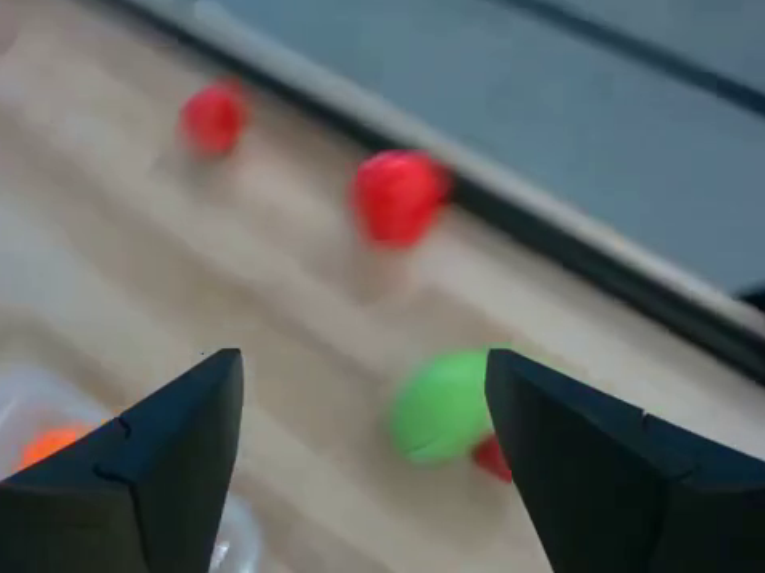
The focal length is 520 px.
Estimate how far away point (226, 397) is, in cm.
8.9
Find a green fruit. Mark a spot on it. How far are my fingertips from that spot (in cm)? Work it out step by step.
Where the fingertips would meet: pixel (380, 372), depth ≈ 10.9 cm
Green fruit: pixel (440, 422), depth ≈ 27.8 cm
Forward = object depth − fingertip depth = 27.8 − 10.9 = 16.9 cm
Right of the fingertips ≈ 4.8 cm
Down from the fingertips ≈ 5.5 cm
Total distance = √(forward² + right² + down²) = √(16.9² + 4.8² + 5.5²) = 18.4 cm
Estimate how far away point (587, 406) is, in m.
0.078
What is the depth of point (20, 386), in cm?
27.5
